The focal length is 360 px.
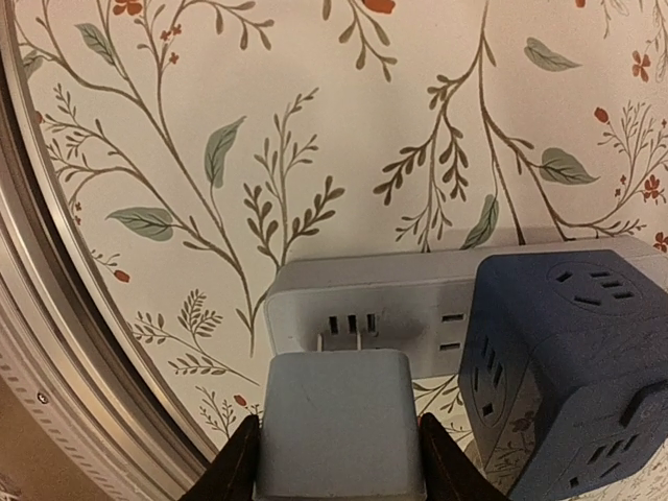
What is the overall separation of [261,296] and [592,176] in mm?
151

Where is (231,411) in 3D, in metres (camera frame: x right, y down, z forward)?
(-0.057, 0.089, 0.176)

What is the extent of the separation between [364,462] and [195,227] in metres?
0.106

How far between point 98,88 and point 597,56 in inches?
8.01

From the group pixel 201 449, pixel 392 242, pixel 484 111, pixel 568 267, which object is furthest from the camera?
pixel 201 449

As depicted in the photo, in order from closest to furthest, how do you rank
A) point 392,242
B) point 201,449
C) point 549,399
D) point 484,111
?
1. point 549,399
2. point 484,111
3. point 392,242
4. point 201,449

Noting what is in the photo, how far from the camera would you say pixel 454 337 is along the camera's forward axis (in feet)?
0.393

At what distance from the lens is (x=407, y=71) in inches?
4.39

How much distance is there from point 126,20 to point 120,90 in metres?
0.029

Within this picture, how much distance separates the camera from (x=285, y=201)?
13.1 cm

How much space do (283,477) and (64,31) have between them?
0.595 feet

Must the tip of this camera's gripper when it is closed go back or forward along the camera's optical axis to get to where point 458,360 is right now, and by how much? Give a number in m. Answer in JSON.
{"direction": "forward", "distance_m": 0.031}

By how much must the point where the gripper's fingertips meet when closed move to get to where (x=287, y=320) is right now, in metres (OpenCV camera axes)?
(-0.018, -0.028, 0.025)

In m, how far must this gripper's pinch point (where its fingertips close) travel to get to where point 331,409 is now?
0.016

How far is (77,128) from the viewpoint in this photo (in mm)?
118

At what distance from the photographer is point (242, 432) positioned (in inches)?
3.17

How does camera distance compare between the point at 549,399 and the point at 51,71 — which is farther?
the point at 51,71

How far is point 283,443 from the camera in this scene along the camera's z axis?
0.250 feet

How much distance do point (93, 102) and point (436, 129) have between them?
5.39 inches

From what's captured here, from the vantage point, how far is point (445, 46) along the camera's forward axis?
0.352 feet

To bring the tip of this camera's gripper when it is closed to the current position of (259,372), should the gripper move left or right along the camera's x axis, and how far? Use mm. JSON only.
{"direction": "left", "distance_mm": 38}

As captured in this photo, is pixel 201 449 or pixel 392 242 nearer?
pixel 392 242

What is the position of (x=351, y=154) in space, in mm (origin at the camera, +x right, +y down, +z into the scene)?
(5, -33, 123)

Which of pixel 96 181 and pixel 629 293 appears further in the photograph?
pixel 96 181

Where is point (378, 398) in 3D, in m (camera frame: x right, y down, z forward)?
(0.011, 0.038, 0.085)

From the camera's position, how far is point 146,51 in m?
0.108

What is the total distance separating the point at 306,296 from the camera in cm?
11.5
